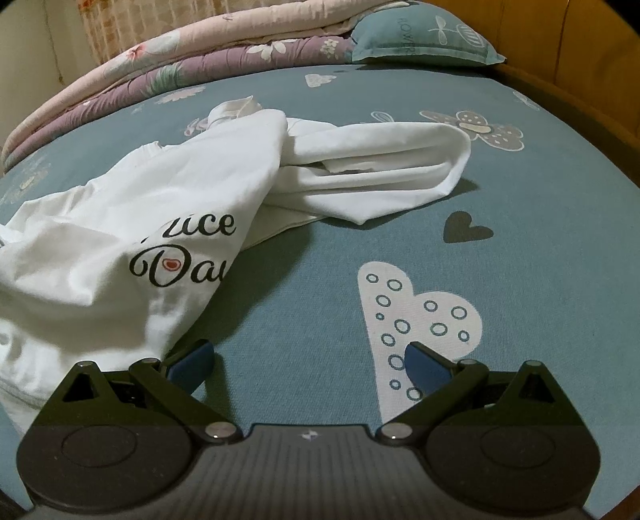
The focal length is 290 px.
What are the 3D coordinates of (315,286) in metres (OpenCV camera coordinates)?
(0.004, 0.007, 0.177)

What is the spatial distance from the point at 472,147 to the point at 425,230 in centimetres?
18.5

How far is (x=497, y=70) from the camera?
56.4 cm

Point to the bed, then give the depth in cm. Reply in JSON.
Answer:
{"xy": [320, 288], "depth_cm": 17.5}

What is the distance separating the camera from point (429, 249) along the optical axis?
0.610ft

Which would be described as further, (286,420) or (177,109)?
(177,109)

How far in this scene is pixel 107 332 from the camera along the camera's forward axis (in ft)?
0.44

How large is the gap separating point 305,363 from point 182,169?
6.32 inches

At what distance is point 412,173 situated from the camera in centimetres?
21.6

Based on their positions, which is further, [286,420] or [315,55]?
[315,55]

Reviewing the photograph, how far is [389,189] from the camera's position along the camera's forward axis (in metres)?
0.22

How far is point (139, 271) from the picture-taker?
0.435ft

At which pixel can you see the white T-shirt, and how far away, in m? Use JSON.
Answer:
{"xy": [132, 223], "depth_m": 0.178}

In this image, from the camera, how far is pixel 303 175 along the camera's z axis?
21.2 centimetres

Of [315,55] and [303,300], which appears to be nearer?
[303,300]

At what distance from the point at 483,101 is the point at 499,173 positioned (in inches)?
12.98

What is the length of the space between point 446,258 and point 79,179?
53.1cm

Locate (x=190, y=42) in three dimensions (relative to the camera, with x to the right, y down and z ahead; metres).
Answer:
(-0.360, -0.710, 0.650)

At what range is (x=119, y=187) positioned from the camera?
0.20 m
